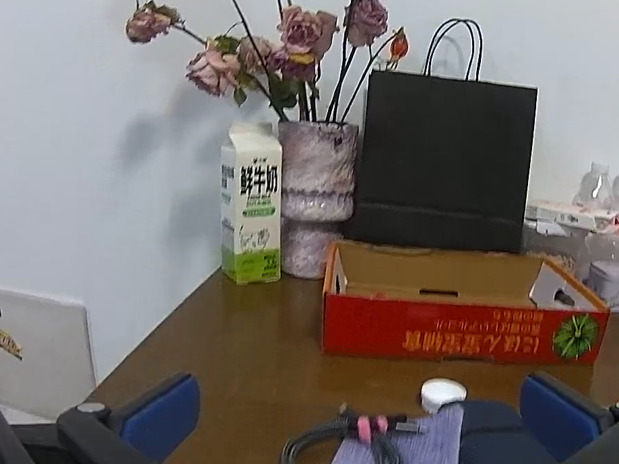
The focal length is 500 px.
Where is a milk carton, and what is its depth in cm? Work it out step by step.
Position in the image: (250, 205)
Edge pixels: (220, 203), (280, 204)
Size in pixels = sqrt((280 - 220)^2 + (204 - 203)^2) = 60 px
Actual size ≈ 8.9 cm
Depth = focal length * actual size / size in pixels = 500 * 8.9 / 60 = 74.2 cm
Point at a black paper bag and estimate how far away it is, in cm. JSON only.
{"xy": [448, 168], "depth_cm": 72.5}
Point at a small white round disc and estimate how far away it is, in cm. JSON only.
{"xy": [441, 394], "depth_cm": 43.7}
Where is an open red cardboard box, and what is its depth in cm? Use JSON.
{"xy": [465, 337], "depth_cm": 52.8}
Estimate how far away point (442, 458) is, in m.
0.338
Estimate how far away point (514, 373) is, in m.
0.519
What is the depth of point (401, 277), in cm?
74.5
